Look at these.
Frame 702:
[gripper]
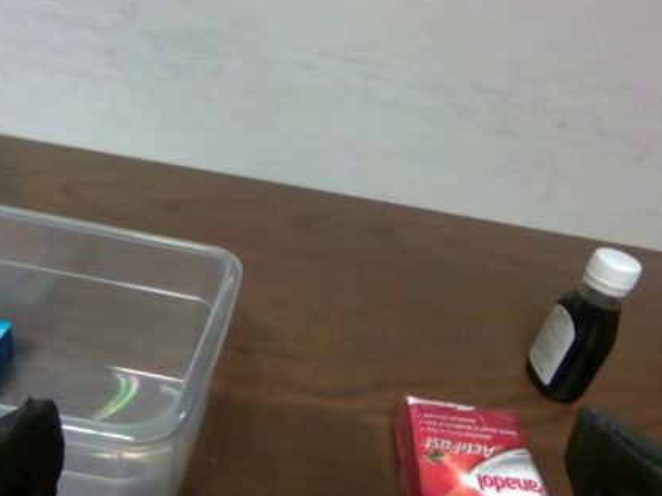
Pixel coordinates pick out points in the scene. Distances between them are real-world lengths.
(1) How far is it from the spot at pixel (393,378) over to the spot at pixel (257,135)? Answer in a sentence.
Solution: Going straight from the spot at pixel (393,378) to the spot at pixel (257,135) covers 33.8 centimeters.
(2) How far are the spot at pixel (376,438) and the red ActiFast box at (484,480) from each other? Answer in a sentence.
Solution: The spot at pixel (376,438) and the red ActiFast box at (484,480) sit about 7.4 centimeters from each other.
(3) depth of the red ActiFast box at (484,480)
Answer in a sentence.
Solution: Relative to the camera, the red ActiFast box at (484,480) sits at a depth of 25.4 centimeters.
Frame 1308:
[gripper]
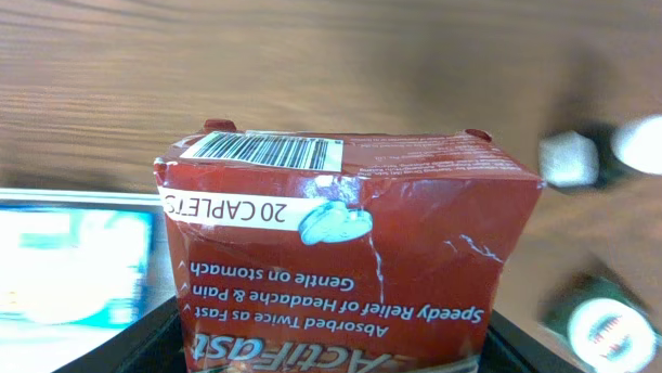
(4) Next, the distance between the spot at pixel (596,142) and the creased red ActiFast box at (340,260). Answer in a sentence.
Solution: In the real scene, the spot at pixel (596,142) and the creased red ActiFast box at (340,260) are separated by 32.7 centimeters, point to point.
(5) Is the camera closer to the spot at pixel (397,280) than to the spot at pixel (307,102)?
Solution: yes
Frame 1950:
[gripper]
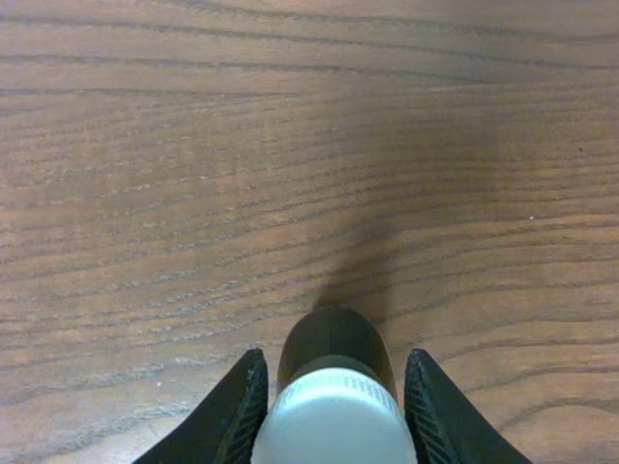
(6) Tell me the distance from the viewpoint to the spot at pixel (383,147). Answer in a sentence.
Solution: The distance between the lens and the spot at pixel (383,147) is 19.5 centimeters.
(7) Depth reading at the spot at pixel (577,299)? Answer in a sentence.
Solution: Measured from the camera, the spot at pixel (577,299) is 17.9 centimeters away.
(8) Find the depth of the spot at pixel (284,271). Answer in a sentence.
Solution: Measured from the camera, the spot at pixel (284,271) is 19.0 centimeters away.
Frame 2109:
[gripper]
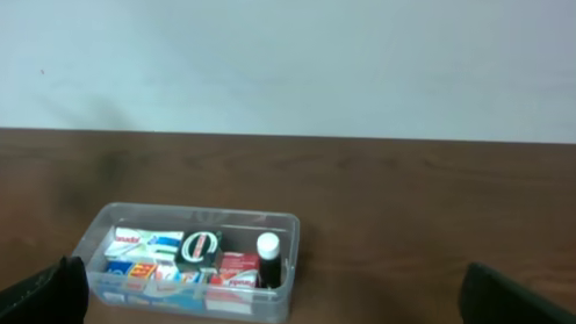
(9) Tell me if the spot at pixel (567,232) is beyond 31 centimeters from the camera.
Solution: yes
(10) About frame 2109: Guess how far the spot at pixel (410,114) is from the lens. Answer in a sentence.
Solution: The depth of the spot at pixel (410,114) is 79.3 centimeters.
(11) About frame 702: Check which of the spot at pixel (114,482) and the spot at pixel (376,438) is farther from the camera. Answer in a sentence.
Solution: Between the spot at pixel (114,482) and the spot at pixel (376,438), the one lying at greater depth is the spot at pixel (376,438).
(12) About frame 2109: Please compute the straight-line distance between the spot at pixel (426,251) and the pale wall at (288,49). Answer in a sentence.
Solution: The vector from the spot at pixel (426,251) to the pale wall at (288,49) has a length of 44.1 centimeters.
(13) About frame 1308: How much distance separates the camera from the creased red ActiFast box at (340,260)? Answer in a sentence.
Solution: The creased red ActiFast box at (340,260) sits 6.4 centimeters from the camera.
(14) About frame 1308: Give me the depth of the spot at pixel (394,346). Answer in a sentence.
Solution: The z-distance from the camera to the spot at pixel (394,346) is 6.9 centimeters.
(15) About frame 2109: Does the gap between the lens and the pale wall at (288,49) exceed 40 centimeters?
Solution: yes
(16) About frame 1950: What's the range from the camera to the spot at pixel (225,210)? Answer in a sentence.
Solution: The spot at pixel (225,210) sits 19.6 centimeters from the camera.
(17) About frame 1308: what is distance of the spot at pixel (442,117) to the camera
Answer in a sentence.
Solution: The camera is separated from the spot at pixel (442,117) by 32.8 centimeters.
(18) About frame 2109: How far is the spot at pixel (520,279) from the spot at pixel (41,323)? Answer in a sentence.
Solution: The estimated distance from the spot at pixel (41,323) to the spot at pixel (520,279) is 64.2 centimeters.
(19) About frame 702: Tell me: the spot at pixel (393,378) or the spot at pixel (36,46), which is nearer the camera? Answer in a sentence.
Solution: Of the spot at pixel (393,378) and the spot at pixel (36,46), nearest the camera position is the spot at pixel (393,378).
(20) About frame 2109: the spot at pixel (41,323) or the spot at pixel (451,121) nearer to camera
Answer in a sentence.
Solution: Of the spot at pixel (41,323) and the spot at pixel (451,121), nearest the camera position is the spot at pixel (41,323).
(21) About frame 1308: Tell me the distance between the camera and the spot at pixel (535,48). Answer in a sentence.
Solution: The camera is separated from the spot at pixel (535,48) by 32.7 centimeters.
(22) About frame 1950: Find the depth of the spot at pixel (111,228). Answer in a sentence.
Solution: From the lens, the spot at pixel (111,228) is about 19.9 centimeters away.
